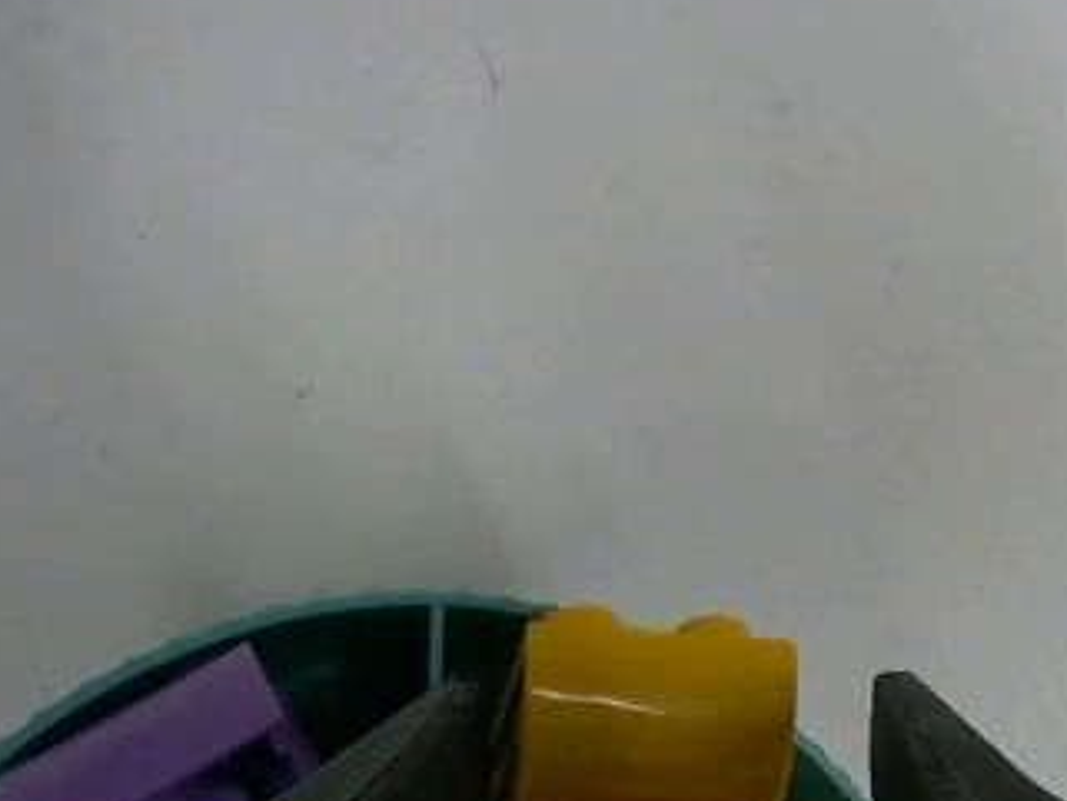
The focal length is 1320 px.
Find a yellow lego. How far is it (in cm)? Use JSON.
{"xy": [639, 739], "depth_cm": 14.4}
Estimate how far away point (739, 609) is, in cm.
27.7
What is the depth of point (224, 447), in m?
0.255
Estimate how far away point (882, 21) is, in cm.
30.9
